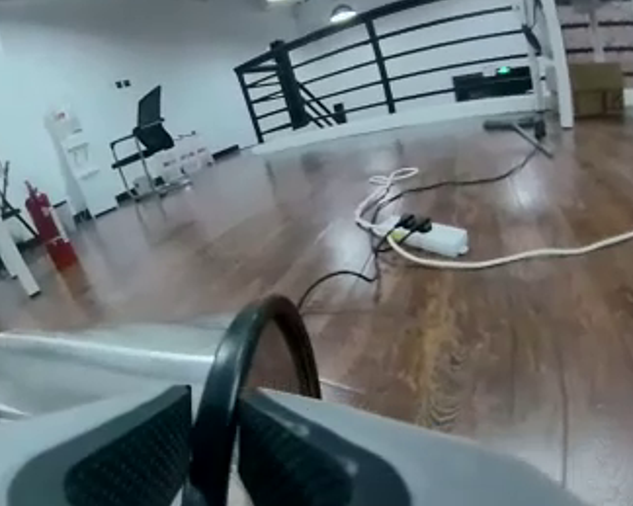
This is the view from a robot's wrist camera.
The point at column 415, row 295 and the point at column 350, row 178: which is further from the camera?
Answer: The point at column 350, row 178.
Tell me how far into the scene the point at column 295, row 463 sits, measured from the camera. A rough figure will do. Write numbers in words.
Answer: Ten centimetres.
Could you estimate how far the point at column 18, row 73 is from the camera? A rough figure will do. Write numbers in words.
Answer: One hundred sixty-two centimetres.
Can you measure the point at column 69, row 65 to the point at column 295, row 463? A rough figure will do. Write numbers in words.
Answer: Three hundred eighty-nine centimetres.
Tell me if the point at column 69, row 65 is beyond 85 centimetres from the camera. Return a boolean.
Answer: True
distance camera the point at column 208, row 256
A rough figure will do. Write numbers in words.
Answer: Eighty-five centimetres.
